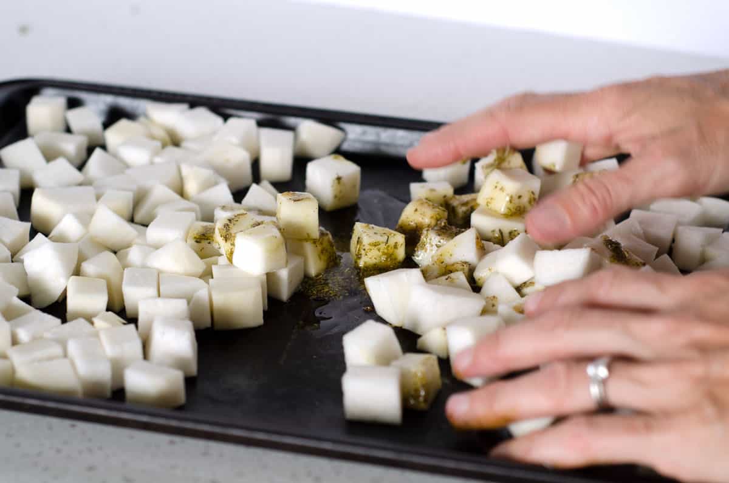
Input: Say the depth of the silver wedding ring. (Unit: millimetres) Roughly is fine. Just the number.
Output: 461
Input: Measure the straight-line distance from the silver wedding ring at 598,381 to pixel 86,411. (Unit: millimetres) Roughly is fine. Just the number.
Output: 182
Input: Distance of pixel 703,331 relative to pixel 448,345 (millimetres)? Roughly is fine. Just the number.
Output: 106
Input: At what distance from the camera does pixel 86,411 appear (millimetres)? Roughly is fine. Just the number.
Output: 467
